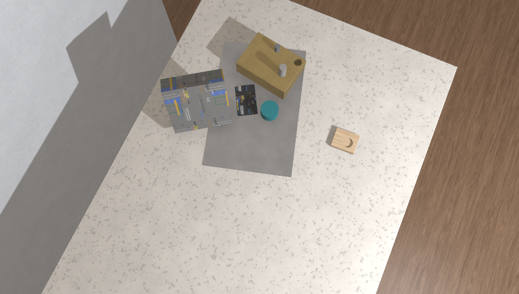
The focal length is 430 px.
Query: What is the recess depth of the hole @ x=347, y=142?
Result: 0.5 cm
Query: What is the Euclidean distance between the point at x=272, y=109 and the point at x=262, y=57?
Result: 14.1 cm
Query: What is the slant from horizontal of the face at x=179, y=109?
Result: 66°
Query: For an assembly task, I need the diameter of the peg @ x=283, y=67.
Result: 1.9 cm
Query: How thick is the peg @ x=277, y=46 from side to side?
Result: 1.4 cm
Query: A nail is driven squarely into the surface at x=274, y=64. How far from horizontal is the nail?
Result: 90°
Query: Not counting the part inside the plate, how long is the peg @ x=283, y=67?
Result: 4.0 cm
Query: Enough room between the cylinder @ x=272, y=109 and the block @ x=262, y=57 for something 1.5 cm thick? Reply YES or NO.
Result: YES
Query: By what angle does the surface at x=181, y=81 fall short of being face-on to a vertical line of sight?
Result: 24°
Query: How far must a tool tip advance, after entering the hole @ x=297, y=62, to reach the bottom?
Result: 3.5 cm
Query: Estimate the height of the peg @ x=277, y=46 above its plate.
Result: 2.3 cm
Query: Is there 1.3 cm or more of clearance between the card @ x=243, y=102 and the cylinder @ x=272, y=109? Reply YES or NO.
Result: NO
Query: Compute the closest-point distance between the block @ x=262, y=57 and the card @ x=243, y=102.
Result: 0.7 cm
